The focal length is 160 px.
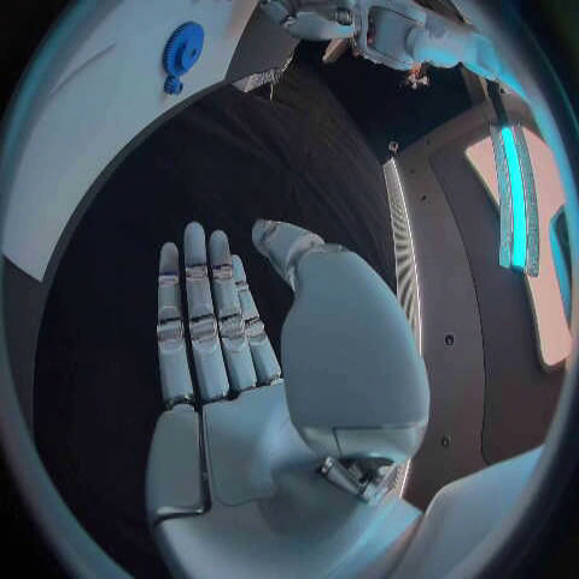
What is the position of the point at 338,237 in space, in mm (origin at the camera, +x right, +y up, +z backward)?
(352, 279, -1053)

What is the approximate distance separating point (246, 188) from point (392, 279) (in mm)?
1696

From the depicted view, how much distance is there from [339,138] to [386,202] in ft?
3.729

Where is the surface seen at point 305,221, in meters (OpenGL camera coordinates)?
(0.110, 0.300, -0.881)

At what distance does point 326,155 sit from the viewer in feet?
3.860

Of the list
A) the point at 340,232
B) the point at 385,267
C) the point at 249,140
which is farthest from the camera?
the point at 385,267

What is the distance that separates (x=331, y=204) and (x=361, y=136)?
76.31 inches

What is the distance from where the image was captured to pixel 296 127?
997mm

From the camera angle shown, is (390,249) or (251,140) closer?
(251,140)

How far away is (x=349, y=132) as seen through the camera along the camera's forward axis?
170.3 cm

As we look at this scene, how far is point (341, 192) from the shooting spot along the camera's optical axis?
3.950 ft

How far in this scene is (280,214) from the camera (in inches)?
30.59

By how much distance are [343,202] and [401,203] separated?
154.2 cm

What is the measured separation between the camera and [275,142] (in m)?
0.841

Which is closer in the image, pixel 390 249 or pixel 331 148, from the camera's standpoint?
pixel 331 148

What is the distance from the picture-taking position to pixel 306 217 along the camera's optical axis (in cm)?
89.2

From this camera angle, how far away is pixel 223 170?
623 mm

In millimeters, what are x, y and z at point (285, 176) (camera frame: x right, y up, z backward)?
(-4, 503, -841)

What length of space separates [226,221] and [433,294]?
185.2 cm

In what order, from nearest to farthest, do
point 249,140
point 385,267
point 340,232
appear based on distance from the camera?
point 249,140
point 340,232
point 385,267

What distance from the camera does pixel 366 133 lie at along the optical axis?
83.94 inches

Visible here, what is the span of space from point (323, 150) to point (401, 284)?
1.432 meters

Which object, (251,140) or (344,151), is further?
(344,151)
